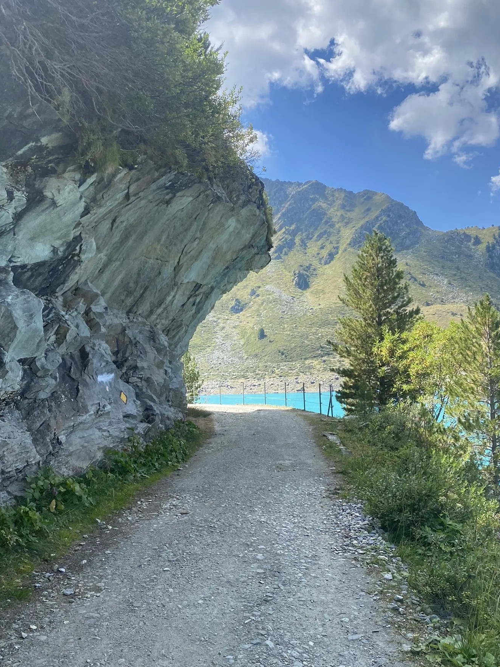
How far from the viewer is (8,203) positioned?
25.1 ft

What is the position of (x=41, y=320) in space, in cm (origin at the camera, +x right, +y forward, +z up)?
(-430, 877, 27)

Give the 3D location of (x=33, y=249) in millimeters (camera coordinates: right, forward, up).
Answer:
(-4541, 8897, 1749)

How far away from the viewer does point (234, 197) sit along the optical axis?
18386mm

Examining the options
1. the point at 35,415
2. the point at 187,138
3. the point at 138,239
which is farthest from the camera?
the point at 138,239

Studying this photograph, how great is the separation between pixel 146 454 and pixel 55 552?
19.7 feet

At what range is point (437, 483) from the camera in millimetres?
9521

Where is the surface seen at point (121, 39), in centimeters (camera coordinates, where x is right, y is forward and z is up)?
(-286, 955, 651)

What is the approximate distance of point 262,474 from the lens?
12.8m

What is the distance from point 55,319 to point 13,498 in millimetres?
4197

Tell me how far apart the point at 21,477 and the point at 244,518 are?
14.8 feet

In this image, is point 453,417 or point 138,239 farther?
point 453,417

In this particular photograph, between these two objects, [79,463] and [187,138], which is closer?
[79,463]

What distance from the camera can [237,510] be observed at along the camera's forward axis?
957 cm

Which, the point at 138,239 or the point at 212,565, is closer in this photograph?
the point at 212,565

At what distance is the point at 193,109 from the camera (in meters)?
11.9

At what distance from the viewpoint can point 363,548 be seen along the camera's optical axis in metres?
7.70

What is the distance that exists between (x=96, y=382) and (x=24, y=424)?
3471 millimetres

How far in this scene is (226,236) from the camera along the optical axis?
794 inches

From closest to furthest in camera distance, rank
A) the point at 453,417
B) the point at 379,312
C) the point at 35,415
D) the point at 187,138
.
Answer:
1. the point at 35,415
2. the point at 187,138
3. the point at 453,417
4. the point at 379,312

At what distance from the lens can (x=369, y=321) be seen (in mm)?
34714

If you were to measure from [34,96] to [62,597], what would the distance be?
869cm

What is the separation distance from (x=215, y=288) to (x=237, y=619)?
20.7 metres
